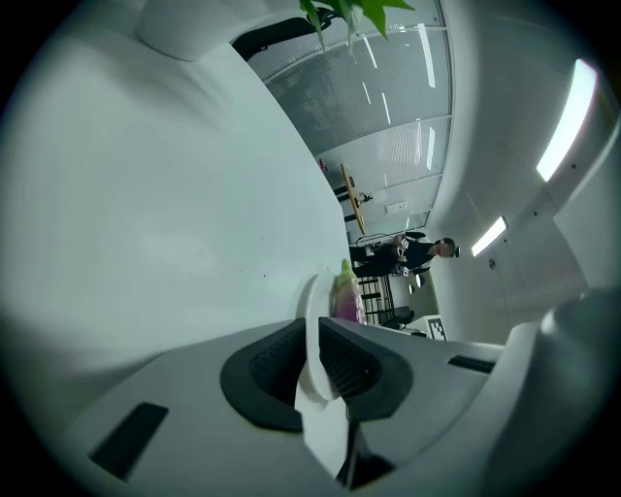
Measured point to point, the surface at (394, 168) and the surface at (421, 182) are 2.1 ft apart.
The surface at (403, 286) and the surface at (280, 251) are 14.3 ft apart.
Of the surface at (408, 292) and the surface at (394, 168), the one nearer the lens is the surface at (394, 168).
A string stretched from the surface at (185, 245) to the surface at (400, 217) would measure 11.7 ft.
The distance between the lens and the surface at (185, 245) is 0.2 ft.
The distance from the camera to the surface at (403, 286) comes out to 11.7 ft.
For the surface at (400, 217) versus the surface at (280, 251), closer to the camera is the surface at (280, 251).
